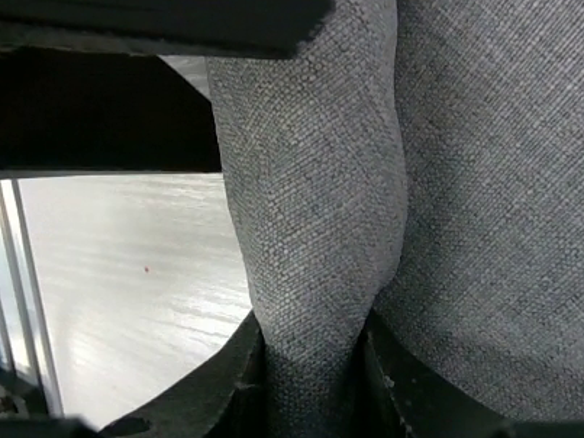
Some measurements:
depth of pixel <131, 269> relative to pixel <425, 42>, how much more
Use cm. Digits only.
9.8
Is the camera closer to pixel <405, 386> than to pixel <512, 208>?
yes
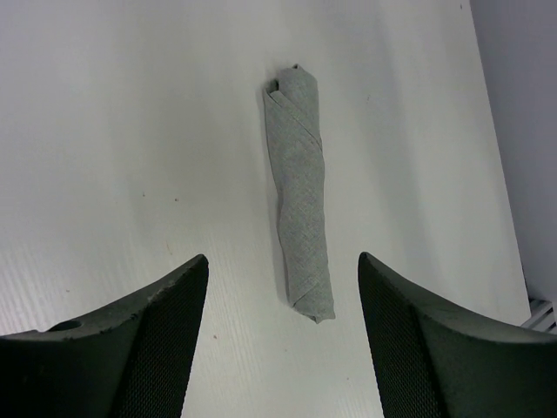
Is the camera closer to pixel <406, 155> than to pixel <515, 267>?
yes
